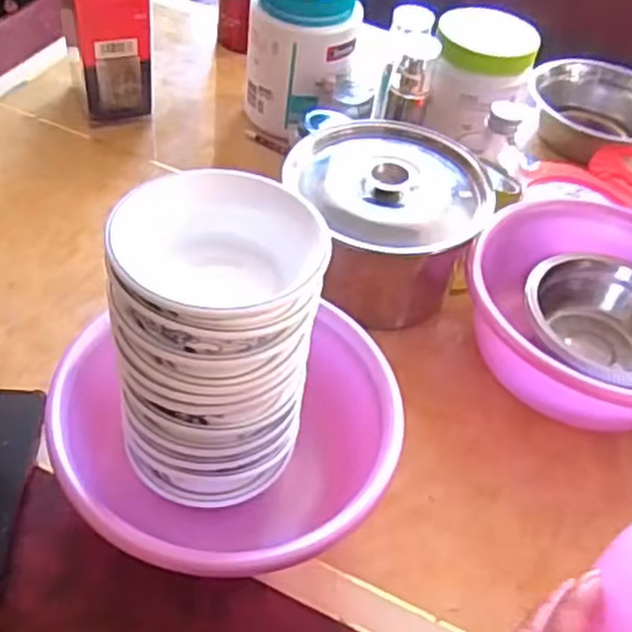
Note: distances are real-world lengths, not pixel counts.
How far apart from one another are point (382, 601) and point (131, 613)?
162 millimetres

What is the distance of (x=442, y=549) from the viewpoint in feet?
1.67

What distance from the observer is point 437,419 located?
595 millimetres

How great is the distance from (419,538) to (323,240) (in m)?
0.24

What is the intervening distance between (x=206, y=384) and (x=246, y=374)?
22 millimetres

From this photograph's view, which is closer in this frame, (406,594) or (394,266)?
(406,594)

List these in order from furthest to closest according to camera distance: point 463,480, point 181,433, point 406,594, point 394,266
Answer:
point 394,266, point 463,480, point 406,594, point 181,433

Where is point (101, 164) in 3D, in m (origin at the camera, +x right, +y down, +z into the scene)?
(-0.238, -0.167, 0.793)

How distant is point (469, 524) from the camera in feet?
1.72

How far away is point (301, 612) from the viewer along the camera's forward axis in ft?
1.52

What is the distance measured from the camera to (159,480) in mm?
462

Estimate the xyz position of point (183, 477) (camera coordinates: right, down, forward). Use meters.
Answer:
(-0.084, 0.102, 0.456)

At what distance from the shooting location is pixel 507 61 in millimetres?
738

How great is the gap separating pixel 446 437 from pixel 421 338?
0.12 meters

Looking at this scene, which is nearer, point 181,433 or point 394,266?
point 181,433

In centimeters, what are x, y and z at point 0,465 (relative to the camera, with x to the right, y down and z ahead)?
(-22.0, 10.4, 49.3)

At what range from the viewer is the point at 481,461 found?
0.57 meters

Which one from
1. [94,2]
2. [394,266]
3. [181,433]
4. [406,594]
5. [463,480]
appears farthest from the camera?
[94,2]

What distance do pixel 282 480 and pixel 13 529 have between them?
7.17 inches

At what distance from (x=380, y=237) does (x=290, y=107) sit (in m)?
0.26

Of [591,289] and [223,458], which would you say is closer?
[223,458]

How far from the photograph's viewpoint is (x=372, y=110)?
790 mm

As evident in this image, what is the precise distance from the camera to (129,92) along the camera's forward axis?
83.2 cm
